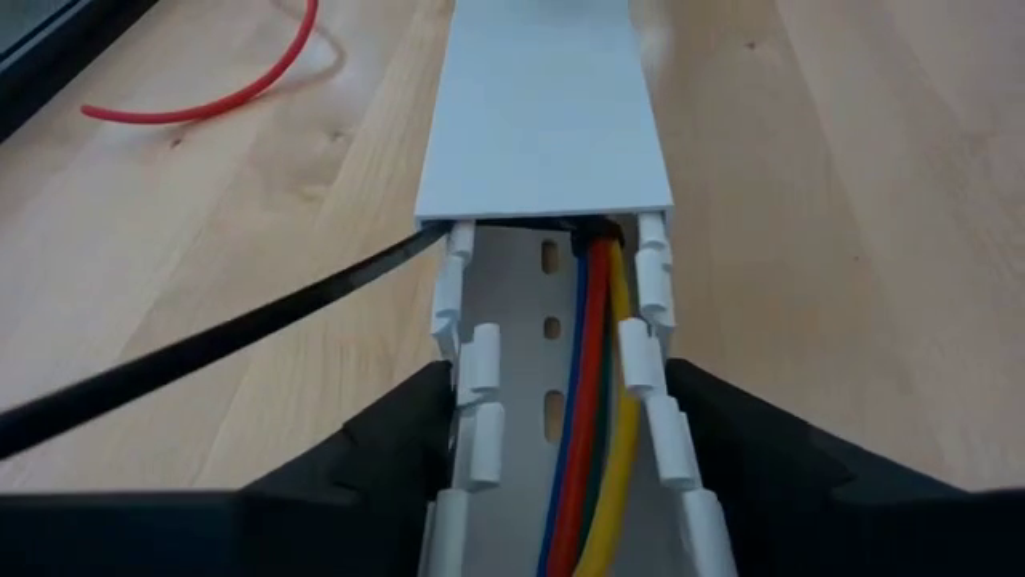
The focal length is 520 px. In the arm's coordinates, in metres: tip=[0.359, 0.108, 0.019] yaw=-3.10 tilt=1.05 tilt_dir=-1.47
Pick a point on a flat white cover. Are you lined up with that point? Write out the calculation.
Flat white cover: at (545, 111)
Where the gripper would land if it went straight down: (565, 393)
Offset right in the picture ≈ 0.000 m
Offset up in the picture ≈ 0.059 m
Picture right, in the arm's axes = (cos(yaw), sin(yaw)) = (cos(-3.10), sin(-3.10)) = (-0.999, -0.042)
Picture up, in the arm's axes = (-sin(yaw), cos(yaw)) = (0.042, -0.999)
Move = offset right * picture right + offset up * picture up = 0.000 * (-0.999, -0.042) + 0.059 * (0.042, -0.999) = (0.002, -0.059) m
Goal = tip + move = (0.359, 0.108) + (0.002, -0.059) = (0.361, 0.049) m
Distance to move = sqrt(0.002^2 + (-0.059)^2) = 0.059 m
Lined up (within 0.02 m)? 0.059 >= 0.02, so no
